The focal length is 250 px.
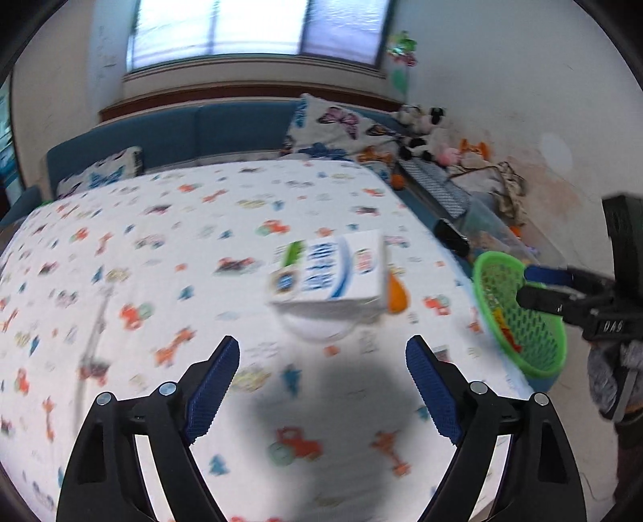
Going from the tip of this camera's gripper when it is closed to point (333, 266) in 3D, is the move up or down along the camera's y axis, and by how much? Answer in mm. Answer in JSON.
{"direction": "up", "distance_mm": 41}

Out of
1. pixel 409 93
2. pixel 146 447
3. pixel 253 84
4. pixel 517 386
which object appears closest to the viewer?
pixel 146 447

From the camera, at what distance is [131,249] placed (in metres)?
0.282

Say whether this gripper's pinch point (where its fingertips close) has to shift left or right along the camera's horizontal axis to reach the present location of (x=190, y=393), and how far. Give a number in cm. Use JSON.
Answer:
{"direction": "left", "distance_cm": 4.4}

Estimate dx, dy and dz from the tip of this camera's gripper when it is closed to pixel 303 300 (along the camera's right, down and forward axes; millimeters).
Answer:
(-14, -12, 76)

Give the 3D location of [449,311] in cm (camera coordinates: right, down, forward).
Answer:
(17.0, 5.1, 29.4)

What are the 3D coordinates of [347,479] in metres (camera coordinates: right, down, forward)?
(0.022, 0.171, 0.152)

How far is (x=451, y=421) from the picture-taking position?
6.3cm

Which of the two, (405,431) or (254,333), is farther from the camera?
(254,333)

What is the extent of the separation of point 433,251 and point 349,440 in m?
0.314

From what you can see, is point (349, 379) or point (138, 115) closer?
point (349, 379)

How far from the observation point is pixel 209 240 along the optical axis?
31.8cm

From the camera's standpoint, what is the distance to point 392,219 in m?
0.423

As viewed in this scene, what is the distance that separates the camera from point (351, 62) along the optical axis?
145.6 cm

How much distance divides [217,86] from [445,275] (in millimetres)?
1505

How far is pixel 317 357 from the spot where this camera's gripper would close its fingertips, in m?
0.110

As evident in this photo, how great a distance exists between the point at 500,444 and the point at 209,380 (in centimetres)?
29.9

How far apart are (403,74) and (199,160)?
1.353 metres

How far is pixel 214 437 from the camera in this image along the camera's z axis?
160mm

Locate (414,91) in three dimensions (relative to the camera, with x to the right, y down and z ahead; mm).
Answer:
(624, -1207, 1227)

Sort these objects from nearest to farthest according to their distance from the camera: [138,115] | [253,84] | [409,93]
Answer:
[138,115] < [253,84] < [409,93]

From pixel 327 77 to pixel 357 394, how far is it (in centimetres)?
204.2

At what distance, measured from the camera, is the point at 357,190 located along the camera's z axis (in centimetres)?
48.2

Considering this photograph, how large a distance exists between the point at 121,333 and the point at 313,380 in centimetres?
21.5

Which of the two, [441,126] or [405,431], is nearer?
[405,431]

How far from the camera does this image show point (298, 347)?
23.5 centimetres

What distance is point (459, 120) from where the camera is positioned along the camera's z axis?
3.309 ft
